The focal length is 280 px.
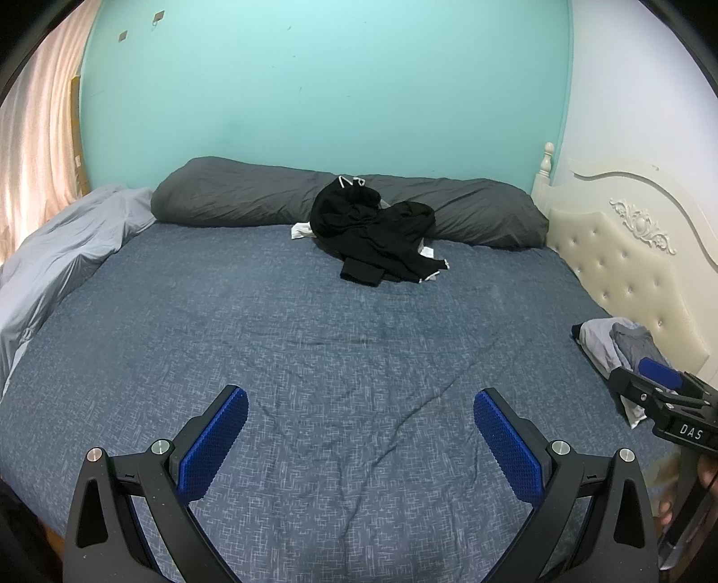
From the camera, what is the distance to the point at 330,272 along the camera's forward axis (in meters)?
0.833

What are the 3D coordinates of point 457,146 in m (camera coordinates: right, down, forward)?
(0.480, -0.779, 1.124)

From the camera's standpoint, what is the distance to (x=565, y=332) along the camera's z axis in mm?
715

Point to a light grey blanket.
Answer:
(58,260)

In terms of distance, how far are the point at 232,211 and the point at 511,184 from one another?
1.377 m

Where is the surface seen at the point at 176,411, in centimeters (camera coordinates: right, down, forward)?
(-34.0, 19.6, 40.7)

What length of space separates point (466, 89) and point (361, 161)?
64.7 cm

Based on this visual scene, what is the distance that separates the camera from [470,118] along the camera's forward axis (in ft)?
3.364

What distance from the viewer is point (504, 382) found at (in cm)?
56.5

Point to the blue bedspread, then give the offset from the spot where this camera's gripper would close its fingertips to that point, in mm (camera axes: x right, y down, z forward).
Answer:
(314, 341), offset (-99, 40, 473)

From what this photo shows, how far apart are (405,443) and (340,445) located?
4.49 inches

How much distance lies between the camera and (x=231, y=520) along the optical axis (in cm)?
28.7

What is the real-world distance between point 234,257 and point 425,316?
0.631 metres

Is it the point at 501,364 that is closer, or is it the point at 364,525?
the point at 364,525

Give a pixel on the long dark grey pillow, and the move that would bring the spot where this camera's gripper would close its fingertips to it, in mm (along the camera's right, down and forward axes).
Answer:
(233, 197), offset (-488, -460, 808)

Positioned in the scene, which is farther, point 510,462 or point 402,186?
point 402,186

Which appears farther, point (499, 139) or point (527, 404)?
point (499, 139)

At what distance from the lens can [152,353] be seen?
0.496m

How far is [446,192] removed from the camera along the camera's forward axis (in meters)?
1.104

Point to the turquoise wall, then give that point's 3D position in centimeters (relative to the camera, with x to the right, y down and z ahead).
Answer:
(314, 89), at (-19.6, -95.0, 92.6)

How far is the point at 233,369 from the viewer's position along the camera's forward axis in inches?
19.82
